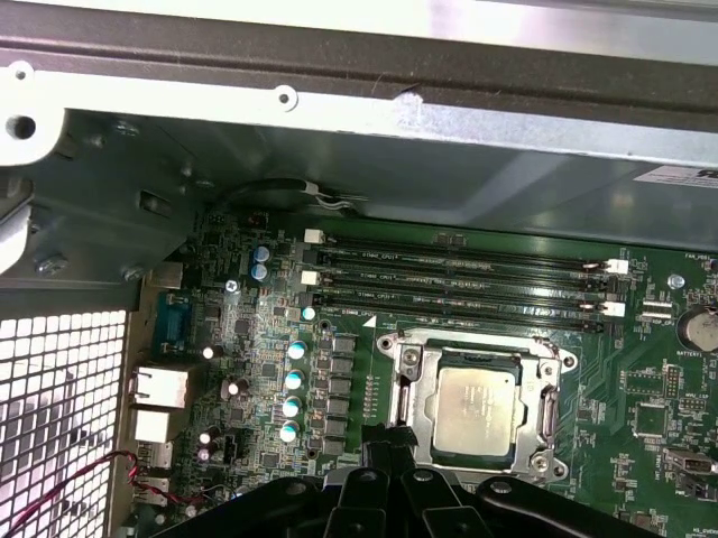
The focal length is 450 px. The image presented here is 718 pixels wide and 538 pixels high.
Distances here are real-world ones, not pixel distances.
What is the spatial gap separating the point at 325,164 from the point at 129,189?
65 millimetres

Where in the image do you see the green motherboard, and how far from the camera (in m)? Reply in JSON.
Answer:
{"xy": [662, 450], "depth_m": 0.225}

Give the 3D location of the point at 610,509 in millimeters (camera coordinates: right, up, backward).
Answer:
(129, -120, -224)

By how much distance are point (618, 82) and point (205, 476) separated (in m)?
0.236

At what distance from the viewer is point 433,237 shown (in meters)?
0.228

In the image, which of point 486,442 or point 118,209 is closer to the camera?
point 118,209

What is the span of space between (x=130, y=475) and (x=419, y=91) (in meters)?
0.214

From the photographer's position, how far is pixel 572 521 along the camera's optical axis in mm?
91

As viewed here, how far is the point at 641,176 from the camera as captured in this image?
4.91 inches

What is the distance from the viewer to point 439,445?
21.9 cm

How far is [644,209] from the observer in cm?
16.1

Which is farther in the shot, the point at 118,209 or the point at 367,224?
the point at 367,224

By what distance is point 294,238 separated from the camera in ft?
0.755

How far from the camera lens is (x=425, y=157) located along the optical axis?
0.137 metres

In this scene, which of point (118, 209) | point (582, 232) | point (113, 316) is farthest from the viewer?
point (582, 232)

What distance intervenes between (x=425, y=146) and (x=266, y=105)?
0.188ft

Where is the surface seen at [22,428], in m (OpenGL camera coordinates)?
(-0.105, -0.048, -0.137)

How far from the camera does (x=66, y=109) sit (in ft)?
0.275
